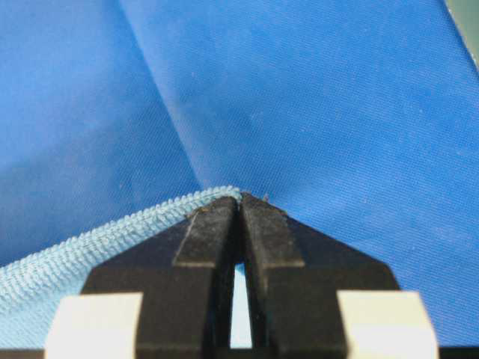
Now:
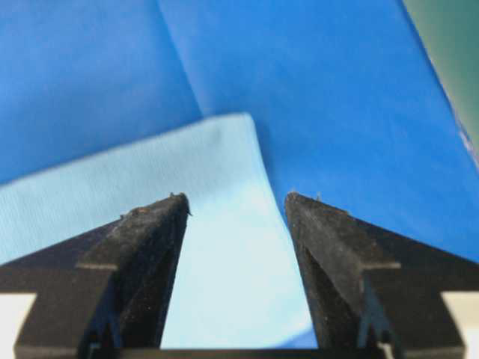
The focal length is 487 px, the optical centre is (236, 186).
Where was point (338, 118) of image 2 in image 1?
[311, 91]
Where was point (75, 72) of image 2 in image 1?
out of view
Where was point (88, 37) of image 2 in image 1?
out of view
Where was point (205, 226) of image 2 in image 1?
hidden
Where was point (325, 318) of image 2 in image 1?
on the gripper
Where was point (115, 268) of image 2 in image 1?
on the gripper
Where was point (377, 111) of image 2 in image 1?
[360, 79]
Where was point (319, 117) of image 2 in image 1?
[288, 92]
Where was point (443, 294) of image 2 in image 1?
on the gripper
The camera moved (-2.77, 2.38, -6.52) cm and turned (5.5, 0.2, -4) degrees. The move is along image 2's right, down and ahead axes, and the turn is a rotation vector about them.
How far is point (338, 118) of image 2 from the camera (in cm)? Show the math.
Same point in image 1: (311, 91)
Lens distortion: small
Corrected for the turn = (311, 91) rotated by (-5.5, -0.2, 4) degrees = (313, 144)
Disparity in y = 144 - 118 = 26 px
Pixels from centre = 144 - 186 = -42 px
Depth = (focal length · move down - pixels from centre · move ahead) / disparity = (487 · 2.38 - (-42) · (-6.52)) / 26 = (1159.06 - 273.84) / 26 = 885.22 / 26 = 34.0 cm
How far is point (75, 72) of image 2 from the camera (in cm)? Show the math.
Same point in image 1: out of view, so can't triangulate
Estimated depth ≈ 33.3 cm
